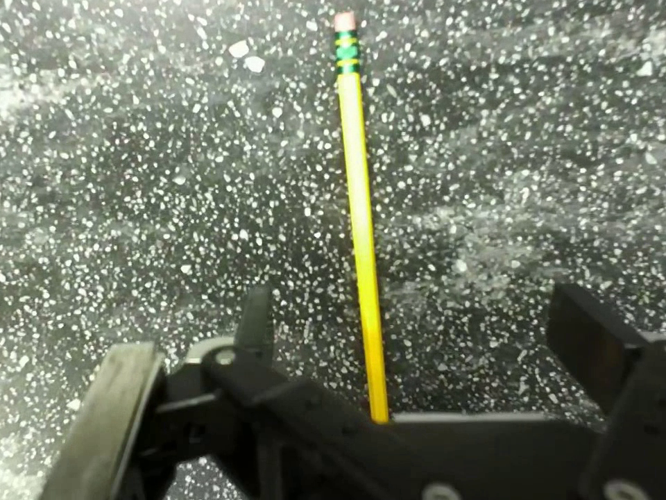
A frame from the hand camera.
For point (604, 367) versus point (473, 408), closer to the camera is point (604, 367).
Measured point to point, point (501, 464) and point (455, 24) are 6 inches apart.
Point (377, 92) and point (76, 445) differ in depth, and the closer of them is point (76, 445).
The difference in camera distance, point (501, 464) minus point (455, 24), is -4 inches.
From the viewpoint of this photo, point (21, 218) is 7 inches away.
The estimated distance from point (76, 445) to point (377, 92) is 6 inches.
